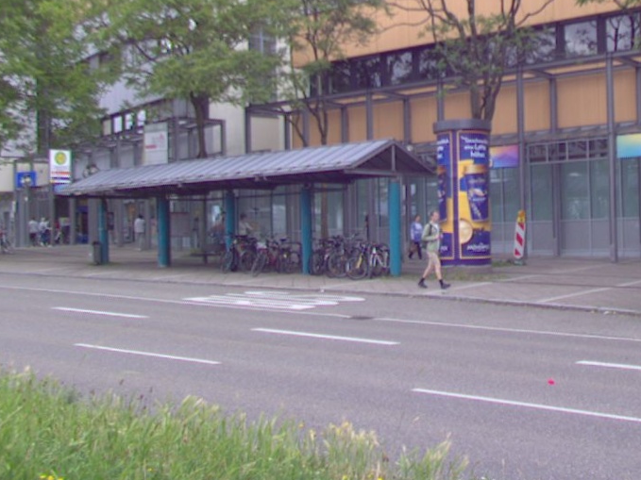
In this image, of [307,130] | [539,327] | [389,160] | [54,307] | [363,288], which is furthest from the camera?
[307,130]

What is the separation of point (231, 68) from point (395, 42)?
32.4ft

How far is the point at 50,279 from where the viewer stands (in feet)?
104

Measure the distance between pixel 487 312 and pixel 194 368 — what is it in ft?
28.8

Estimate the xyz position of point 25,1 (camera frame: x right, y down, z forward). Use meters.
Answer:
(-11.77, -9.49, 40.26)

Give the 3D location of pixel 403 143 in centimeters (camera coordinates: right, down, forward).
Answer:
(281, -310, 3117)

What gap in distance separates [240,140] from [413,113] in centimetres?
1073

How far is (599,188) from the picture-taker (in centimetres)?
3183

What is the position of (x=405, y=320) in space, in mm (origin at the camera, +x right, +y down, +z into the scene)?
(1622, 1456, 17601)

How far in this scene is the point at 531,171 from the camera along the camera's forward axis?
110 ft

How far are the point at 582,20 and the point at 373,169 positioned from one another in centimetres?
1030

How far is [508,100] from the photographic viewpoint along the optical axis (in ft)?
112

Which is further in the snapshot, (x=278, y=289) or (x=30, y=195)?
(x=30, y=195)

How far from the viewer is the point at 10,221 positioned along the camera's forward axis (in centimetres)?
6467

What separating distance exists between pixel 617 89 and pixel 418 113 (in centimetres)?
865

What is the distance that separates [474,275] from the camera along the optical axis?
975 inches

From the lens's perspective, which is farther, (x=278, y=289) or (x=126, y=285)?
(x=126, y=285)

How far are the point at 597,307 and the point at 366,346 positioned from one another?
637 cm

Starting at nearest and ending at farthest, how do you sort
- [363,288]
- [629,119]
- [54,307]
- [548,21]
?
[54,307] < [363,288] < [629,119] < [548,21]

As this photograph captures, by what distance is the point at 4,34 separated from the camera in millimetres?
38732

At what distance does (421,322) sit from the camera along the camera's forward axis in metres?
17.1

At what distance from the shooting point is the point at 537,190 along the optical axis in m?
33.4

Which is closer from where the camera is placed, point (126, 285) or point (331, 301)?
point (331, 301)
